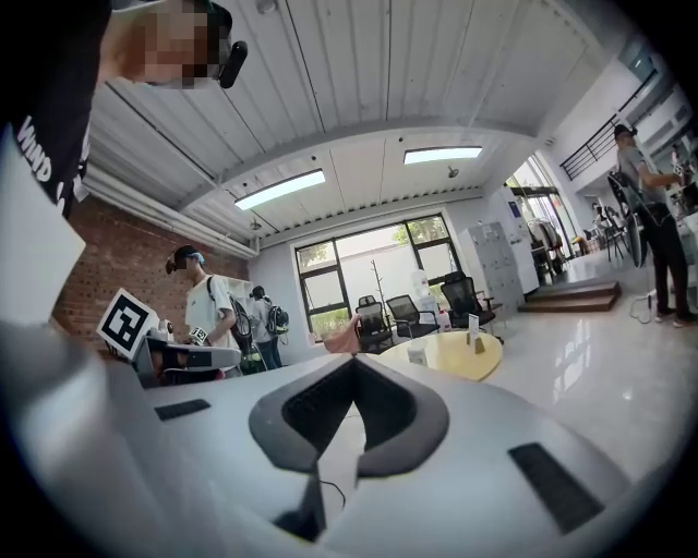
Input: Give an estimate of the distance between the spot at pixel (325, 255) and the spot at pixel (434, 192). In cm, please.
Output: 291.1 centimetres
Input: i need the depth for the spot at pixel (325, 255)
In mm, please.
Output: 3778 millimetres
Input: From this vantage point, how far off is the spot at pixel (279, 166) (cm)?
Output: 186.6 centimetres
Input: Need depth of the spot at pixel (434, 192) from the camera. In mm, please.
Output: 3285 millimetres
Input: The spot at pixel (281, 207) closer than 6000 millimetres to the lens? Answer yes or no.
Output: Yes
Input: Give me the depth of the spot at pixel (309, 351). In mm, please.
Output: 3134 millimetres
